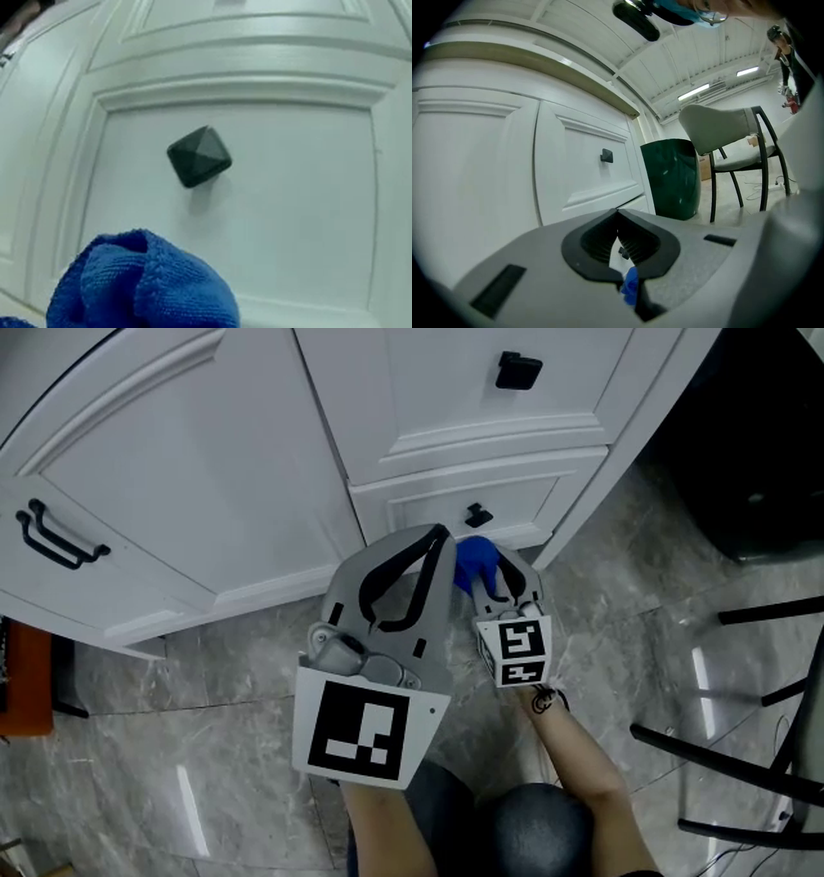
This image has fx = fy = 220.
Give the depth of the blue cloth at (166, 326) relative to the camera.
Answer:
6.6 cm
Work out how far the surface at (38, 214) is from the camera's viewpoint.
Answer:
15.7 cm
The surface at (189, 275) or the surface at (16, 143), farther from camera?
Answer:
the surface at (16, 143)
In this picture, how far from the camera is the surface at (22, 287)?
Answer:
13.6 cm
